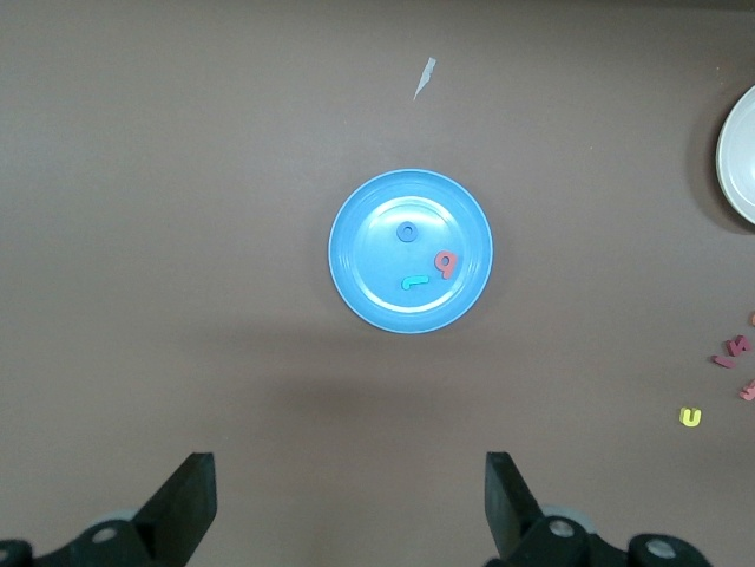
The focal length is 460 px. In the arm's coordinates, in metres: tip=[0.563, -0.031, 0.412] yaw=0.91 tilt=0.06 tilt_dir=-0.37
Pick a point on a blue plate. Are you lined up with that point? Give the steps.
Blue plate: at (409, 248)
Going straight down, the gripper lands at: (367, 292)
Error right in the picture ≈ 0.054 m
Error up in the picture ≈ 0.053 m
Picture right, in the arm's axes = (cos(yaw), sin(yaw)) = (cos(0.91), sin(0.91)) = (0.614, 0.790)
Picture up, in the arm's axes = (-sin(yaw), cos(yaw)) = (-0.790, 0.614)
Move = error right × picture right + error up × picture up = 0.054 × (0.614, 0.790) + 0.053 × (-0.790, 0.614) = (-0.009, 0.075) m
Target = tip + move = (0.563, -0.031) + (-0.009, 0.075) = (0.554, 0.044) m
Length of the move = √((-0.009)² + 0.075²) = 0.076 m
Lined up (within 0.02 m)? 0.076 ≥ 0.02, so no
